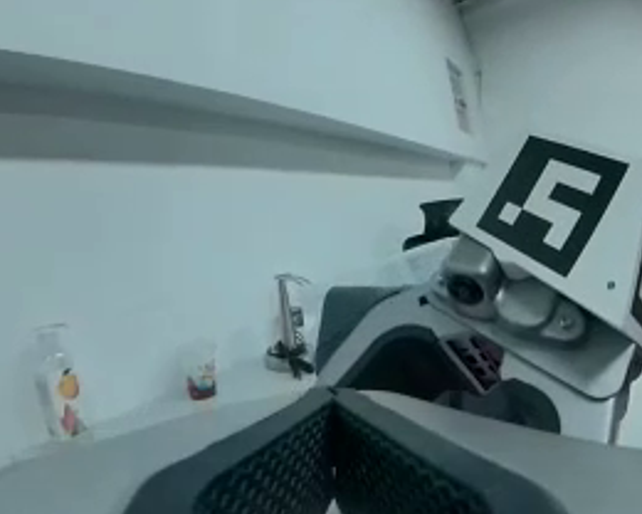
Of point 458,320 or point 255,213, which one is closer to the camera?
point 458,320

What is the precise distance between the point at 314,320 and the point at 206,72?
32.83 inches

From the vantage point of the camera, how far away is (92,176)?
0.748 metres

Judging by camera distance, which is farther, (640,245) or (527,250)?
(527,250)

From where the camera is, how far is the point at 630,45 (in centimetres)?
215.4

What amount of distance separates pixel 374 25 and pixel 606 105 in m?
2.196

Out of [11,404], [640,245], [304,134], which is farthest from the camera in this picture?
[304,134]

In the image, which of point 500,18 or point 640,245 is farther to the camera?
point 500,18

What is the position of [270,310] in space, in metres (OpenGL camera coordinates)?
(-0.158, -0.168, -1.173)

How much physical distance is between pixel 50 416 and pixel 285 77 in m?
1.033

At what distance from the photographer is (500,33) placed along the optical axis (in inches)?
108.74

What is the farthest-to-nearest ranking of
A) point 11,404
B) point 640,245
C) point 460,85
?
point 460,85 > point 11,404 > point 640,245

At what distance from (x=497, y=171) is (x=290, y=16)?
118.2 centimetres

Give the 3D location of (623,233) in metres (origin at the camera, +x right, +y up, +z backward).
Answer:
(0.107, 0.006, -0.111)

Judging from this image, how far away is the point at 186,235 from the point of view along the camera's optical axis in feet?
3.094

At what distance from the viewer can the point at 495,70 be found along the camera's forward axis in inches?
112.49

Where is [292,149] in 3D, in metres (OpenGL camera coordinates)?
(-0.102, 0.381, -1.287)

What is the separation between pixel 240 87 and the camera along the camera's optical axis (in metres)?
0.896

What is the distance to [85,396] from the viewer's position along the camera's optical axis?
72.2cm

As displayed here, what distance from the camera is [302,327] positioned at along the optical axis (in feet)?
3.800

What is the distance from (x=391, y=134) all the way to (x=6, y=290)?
1466 mm

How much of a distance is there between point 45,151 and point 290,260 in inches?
31.11

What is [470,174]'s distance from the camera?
2.840 metres
